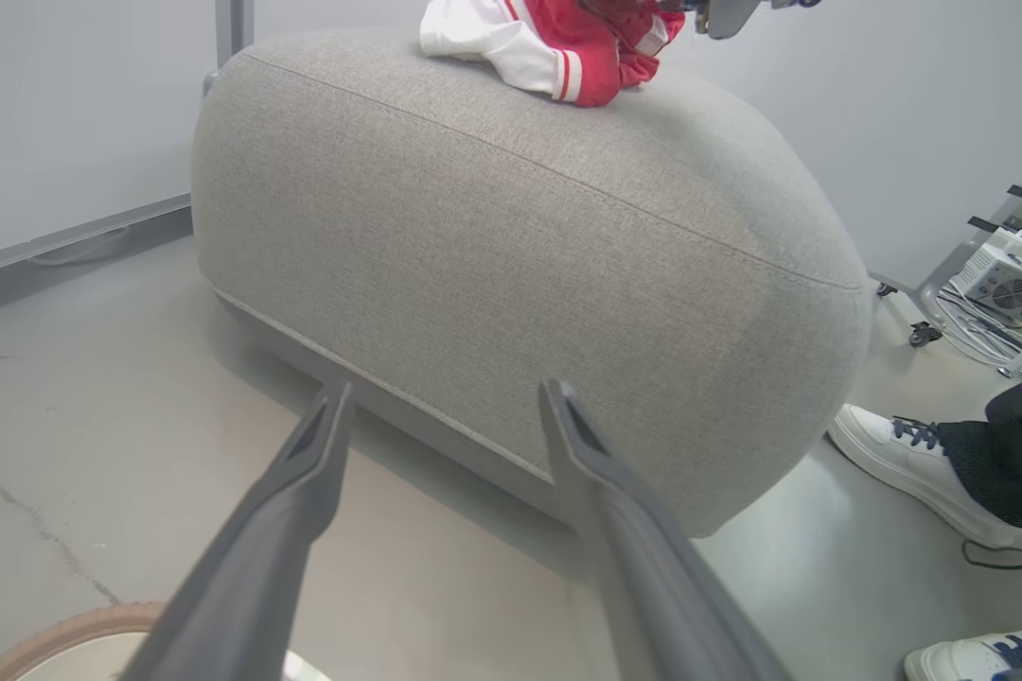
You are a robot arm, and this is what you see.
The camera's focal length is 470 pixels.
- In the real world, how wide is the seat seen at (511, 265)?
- 30.6 centimetres.
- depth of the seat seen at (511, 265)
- 29.8 centimetres.
